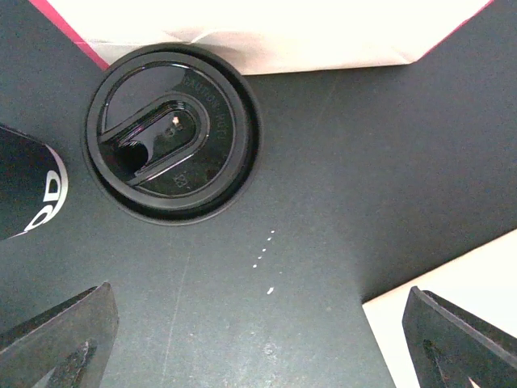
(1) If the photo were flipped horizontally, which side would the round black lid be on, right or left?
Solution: right
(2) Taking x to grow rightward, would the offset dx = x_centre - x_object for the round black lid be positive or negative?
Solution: positive
